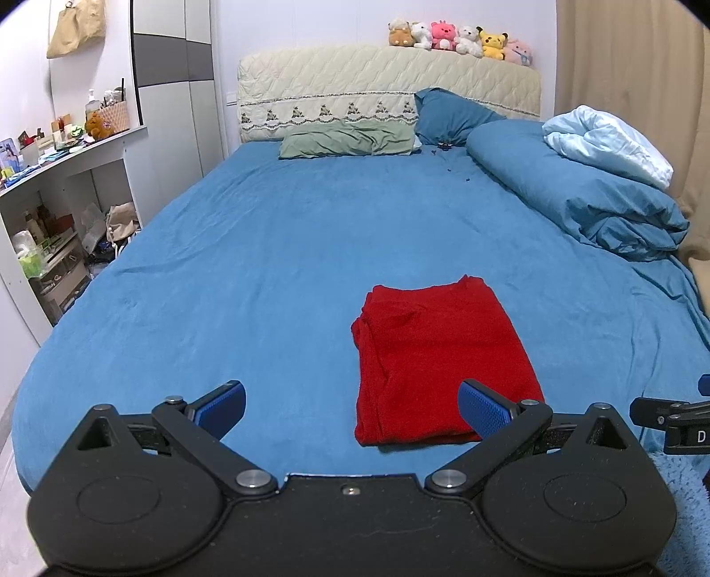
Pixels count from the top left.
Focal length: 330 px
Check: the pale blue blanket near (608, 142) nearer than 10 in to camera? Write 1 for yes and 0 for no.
0
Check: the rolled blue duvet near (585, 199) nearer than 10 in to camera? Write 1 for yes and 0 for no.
0
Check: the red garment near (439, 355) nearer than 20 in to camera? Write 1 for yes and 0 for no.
1
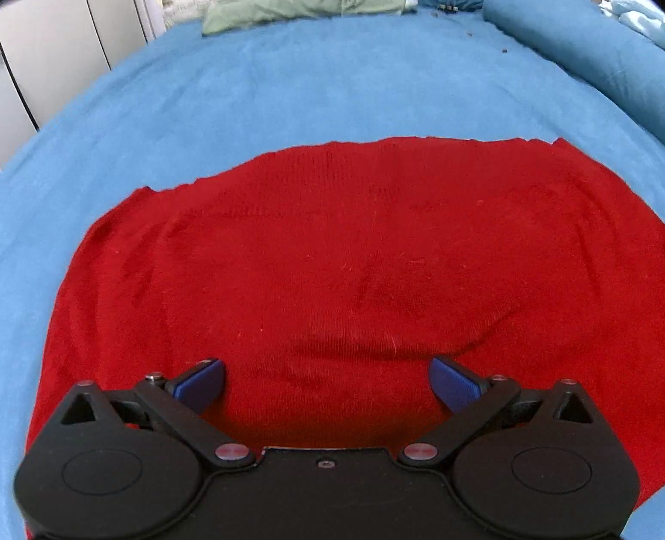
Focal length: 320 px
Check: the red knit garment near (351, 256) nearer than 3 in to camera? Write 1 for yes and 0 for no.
0
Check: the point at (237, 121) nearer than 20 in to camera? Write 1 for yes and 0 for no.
1
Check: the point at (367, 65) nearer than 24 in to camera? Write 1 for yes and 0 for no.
1
